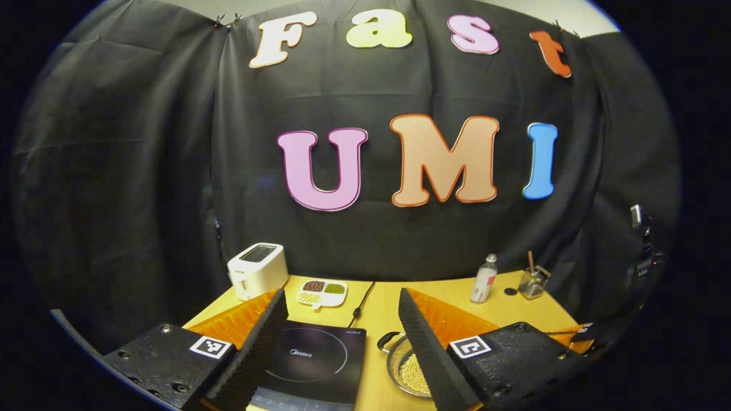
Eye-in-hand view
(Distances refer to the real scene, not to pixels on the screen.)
<question>Please give distance of the point at (x=344, y=114) from the point at (x=198, y=230).</question>
<answer>approx 74.9 cm</answer>
<question>Tell me the distance from the viewpoint to the point at (x=427, y=158).</question>
<answer>Close to 67.1 cm.</answer>
<question>Find the depth of the point at (x=178, y=211).</question>
<answer>Maybe 62.9 cm.</answer>
